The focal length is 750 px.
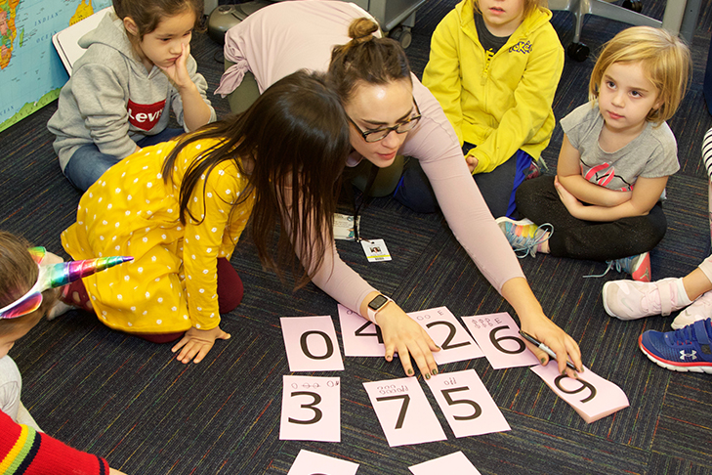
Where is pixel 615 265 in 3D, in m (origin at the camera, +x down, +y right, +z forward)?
(0.08, 0.78, 2.25)

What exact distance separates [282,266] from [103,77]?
777mm

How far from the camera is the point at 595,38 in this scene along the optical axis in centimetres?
370

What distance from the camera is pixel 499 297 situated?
2.10 metres

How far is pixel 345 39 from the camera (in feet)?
7.13

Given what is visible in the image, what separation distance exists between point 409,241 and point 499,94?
56 centimetres

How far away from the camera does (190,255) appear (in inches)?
66.5

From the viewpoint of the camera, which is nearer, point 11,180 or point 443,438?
point 443,438

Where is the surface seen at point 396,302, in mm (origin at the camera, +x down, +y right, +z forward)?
(181, 112, 2079)

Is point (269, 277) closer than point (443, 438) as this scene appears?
No

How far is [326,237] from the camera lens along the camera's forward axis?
5.80 ft

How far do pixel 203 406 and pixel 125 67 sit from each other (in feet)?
3.58

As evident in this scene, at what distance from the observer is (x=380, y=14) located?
10.8 feet

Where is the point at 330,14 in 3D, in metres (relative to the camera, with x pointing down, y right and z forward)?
(-0.71, -0.08, 2.38)

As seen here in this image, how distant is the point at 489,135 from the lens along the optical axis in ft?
7.96

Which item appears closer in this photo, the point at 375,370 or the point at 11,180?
the point at 375,370

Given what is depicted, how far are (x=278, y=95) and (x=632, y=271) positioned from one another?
1.28 metres

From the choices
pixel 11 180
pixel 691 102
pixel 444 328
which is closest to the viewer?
pixel 444 328

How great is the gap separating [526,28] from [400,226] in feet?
2.36

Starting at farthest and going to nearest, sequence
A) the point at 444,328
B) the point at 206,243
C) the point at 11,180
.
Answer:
the point at 11,180
the point at 444,328
the point at 206,243

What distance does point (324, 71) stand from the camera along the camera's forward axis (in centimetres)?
186

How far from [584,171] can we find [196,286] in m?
1.25

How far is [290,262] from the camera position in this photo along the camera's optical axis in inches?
79.8
